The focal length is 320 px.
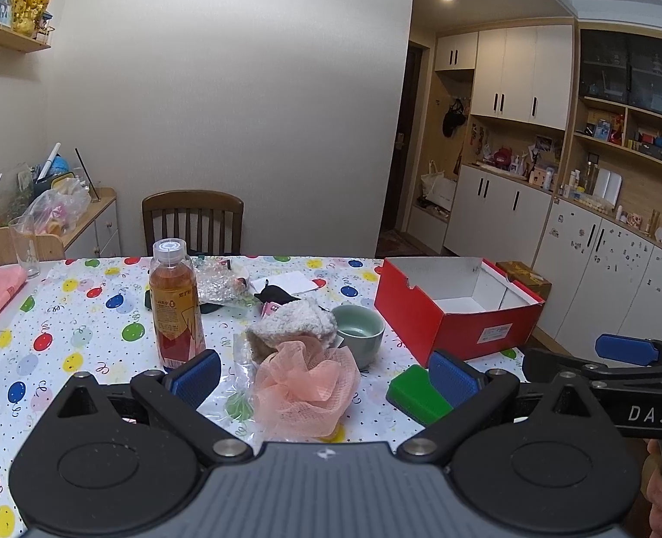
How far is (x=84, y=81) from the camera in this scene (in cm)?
88.1

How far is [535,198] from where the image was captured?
1947mm

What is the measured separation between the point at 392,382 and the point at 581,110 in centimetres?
237.0

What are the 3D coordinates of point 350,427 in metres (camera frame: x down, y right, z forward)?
(0.205, 0.026, 0.385)

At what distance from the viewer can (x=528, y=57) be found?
1723 mm

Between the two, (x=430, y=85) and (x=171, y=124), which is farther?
(x=430, y=85)

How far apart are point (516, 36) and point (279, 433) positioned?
292.9cm

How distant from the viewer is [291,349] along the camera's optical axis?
34.5cm

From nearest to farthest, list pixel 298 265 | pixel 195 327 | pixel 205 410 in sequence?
pixel 205 410
pixel 195 327
pixel 298 265

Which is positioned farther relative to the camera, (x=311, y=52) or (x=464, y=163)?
(x=464, y=163)

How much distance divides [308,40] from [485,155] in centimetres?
212.4

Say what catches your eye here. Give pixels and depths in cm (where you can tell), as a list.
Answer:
- green sponge (415,393): 41.2 cm
- wooden chair (193,222): 133.9 cm
- white fluffy towel (292,322)
- green cup (358,333)
- open red shoebox (458,315): 46.7 cm
- pink mesh bath puff (309,387)

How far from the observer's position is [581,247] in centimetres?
161.4

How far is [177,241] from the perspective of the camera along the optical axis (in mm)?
389

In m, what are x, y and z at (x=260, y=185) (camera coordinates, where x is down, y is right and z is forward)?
(-0.372, -0.311, 1.394)

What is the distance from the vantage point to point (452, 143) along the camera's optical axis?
309.8 centimetres

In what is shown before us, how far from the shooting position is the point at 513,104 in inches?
78.07

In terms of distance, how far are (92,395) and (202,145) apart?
1.36 meters
